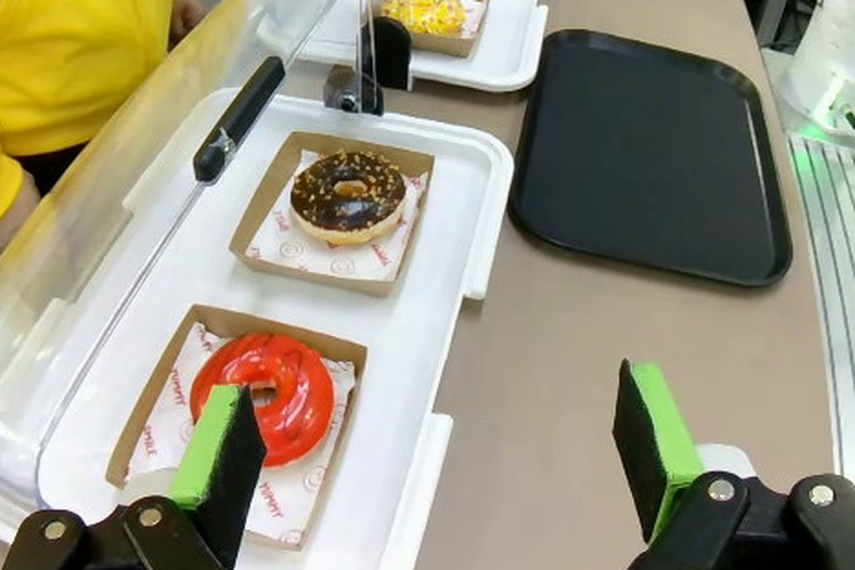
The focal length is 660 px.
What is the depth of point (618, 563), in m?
0.361
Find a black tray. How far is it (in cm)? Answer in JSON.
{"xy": [643, 161], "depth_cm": 61.0}
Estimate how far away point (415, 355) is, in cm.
46.0
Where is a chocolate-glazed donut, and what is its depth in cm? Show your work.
Location: (351, 194)
Edges: (291, 198), (402, 198)
Apparent size = 402 - 291 = 111 px
Physical size ≈ 9.0 cm
Depth = focal length · physical size / apparent size = 660 · 9.0 / 111 = 53.5 cm
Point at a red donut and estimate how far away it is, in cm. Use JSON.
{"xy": [273, 362], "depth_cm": 40.7}
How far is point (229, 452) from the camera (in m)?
0.126
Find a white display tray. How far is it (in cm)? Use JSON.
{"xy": [505, 61], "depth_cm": 70.3}
